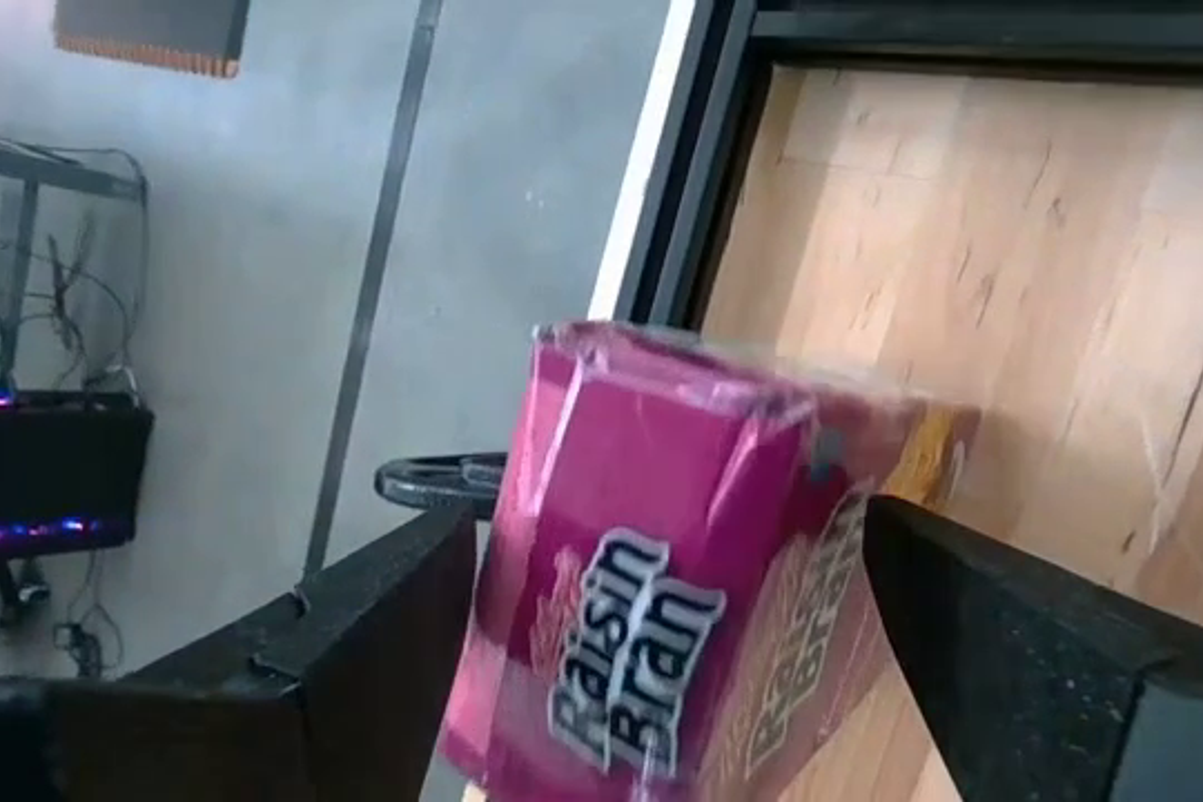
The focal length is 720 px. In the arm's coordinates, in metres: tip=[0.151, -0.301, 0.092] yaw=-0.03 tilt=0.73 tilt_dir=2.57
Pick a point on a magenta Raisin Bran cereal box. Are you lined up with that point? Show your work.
Magenta Raisin Bran cereal box: at (678, 649)
Spot straight below the gripper: (680, 523)
Gap right in the image ~ 0.013 m
Gap up in the image ~ -0.011 m
Image right, in the arm's axes = (cos(yaw), sin(yaw)) = (cos(-0.03), sin(-0.03)) = (1.000, -0.030)
Image up, in the arm's axes = (-sin(yaw), cos(yaw)) = (0.030, 1.000)
Move = gap right * image right + gap up * image up = 0.013 * (1.000, -0.030) + (-0.011) * (0.030, 1.000) = (0.013, -0.011) m
Target = tip + move = (0.151, -0.301) + (0.013, -0.011) = (0.164, -0.312) m
Length of the move = sqrt(0.013**2 + (-0.011)**2) = 0.017 m
Lined up (within 0.02 m)? 0.017 < 0.02, so yes
